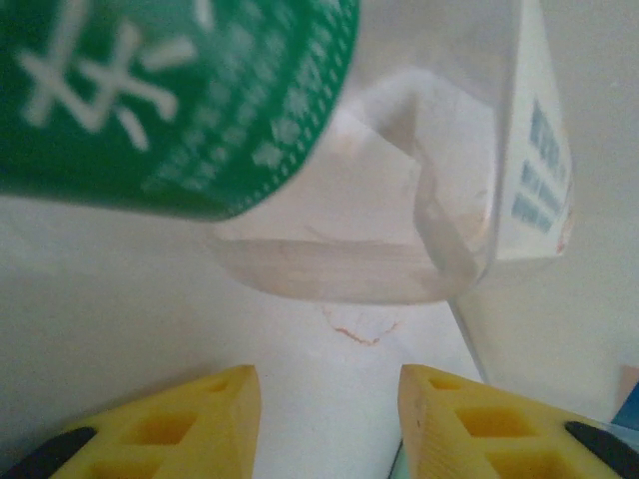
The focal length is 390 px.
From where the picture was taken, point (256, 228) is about 9.6 cm away.
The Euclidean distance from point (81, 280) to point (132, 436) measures 2.7 cm.
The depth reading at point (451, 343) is 27.4 cm.
